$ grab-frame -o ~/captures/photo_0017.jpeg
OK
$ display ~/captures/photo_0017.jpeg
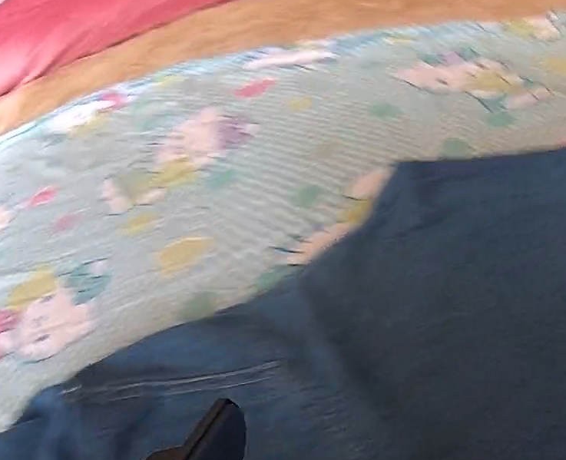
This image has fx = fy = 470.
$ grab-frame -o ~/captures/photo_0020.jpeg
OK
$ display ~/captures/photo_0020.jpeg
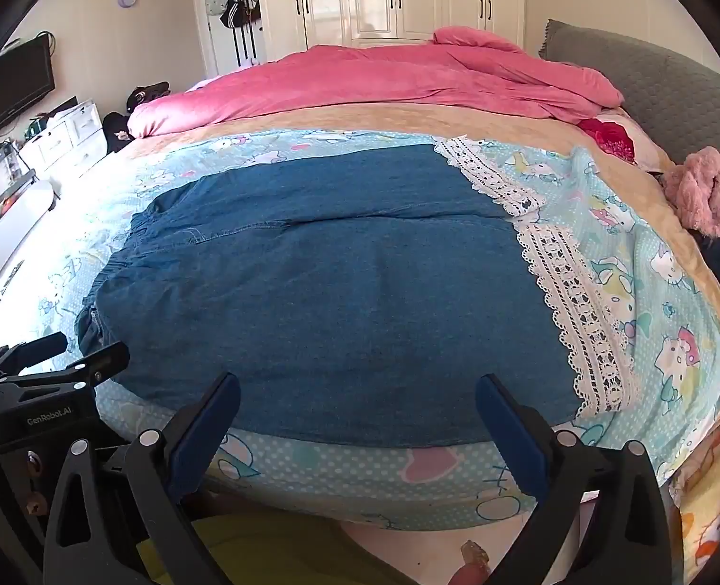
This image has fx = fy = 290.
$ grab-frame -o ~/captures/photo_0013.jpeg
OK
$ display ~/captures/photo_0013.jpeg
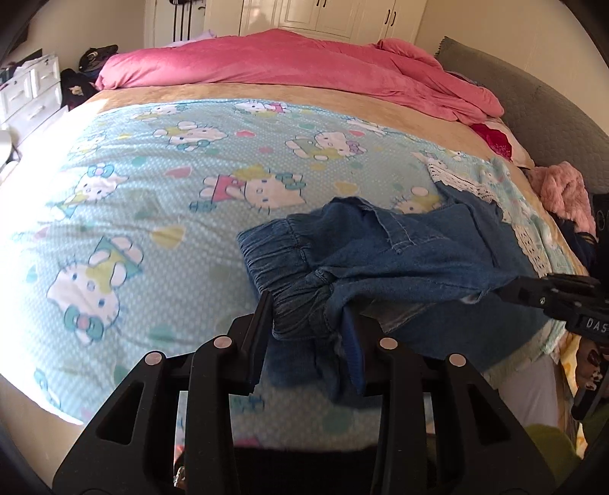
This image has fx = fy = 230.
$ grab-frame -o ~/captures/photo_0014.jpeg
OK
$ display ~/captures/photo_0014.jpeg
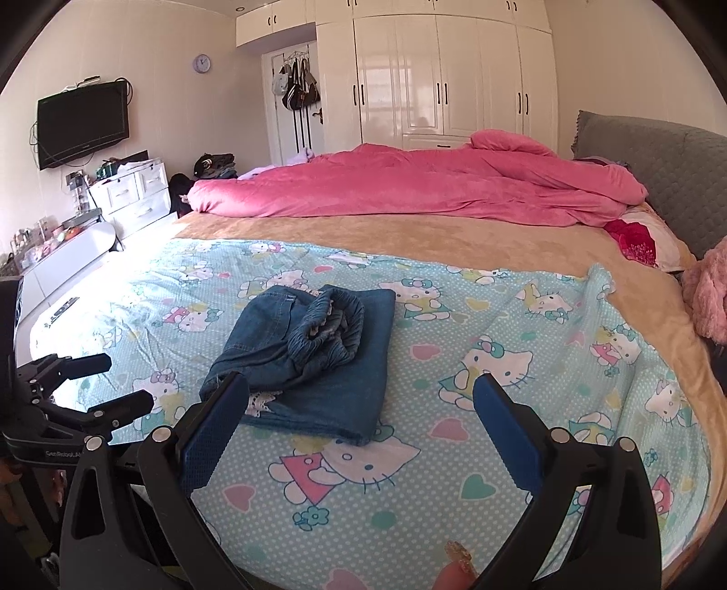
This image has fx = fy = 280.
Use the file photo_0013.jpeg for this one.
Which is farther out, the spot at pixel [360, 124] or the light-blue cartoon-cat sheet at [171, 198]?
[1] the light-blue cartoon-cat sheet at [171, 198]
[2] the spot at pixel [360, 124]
[2]
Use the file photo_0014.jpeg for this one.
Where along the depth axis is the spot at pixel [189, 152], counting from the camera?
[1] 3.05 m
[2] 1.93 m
[2]
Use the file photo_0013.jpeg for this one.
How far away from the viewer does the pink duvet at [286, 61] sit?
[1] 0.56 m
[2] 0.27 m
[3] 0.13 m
[1]
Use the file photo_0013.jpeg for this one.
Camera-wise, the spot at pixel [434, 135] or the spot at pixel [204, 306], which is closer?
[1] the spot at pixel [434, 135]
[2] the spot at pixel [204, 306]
[2]
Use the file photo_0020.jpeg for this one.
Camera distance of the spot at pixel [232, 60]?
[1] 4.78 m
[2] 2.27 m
[2]
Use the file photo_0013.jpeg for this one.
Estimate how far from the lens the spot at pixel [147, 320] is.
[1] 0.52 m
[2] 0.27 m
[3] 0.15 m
[3]
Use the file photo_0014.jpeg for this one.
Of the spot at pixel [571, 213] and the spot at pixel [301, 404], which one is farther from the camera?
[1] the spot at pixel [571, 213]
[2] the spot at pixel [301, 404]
[1]
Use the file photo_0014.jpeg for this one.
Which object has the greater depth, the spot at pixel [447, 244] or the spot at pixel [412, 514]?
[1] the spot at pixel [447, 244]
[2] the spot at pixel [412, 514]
[1]
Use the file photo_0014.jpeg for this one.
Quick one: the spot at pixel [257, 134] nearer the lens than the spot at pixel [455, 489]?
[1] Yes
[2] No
[2]
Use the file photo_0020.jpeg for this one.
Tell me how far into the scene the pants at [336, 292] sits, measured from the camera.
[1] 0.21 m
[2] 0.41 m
[1]
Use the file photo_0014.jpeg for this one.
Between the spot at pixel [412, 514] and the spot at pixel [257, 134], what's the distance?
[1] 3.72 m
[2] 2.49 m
[1]
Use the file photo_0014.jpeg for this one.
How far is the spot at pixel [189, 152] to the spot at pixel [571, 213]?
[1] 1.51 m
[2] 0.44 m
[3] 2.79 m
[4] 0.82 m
[3]
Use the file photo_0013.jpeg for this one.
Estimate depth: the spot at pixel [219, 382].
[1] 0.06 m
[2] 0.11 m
[1]
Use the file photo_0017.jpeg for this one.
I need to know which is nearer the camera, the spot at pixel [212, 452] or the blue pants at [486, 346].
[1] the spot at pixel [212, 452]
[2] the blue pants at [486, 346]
[1]
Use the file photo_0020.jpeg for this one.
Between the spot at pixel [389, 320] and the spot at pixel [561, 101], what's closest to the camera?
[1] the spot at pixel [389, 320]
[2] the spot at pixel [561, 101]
[1]
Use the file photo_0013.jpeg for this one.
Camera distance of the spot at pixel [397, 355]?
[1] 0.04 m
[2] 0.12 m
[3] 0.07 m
[3]
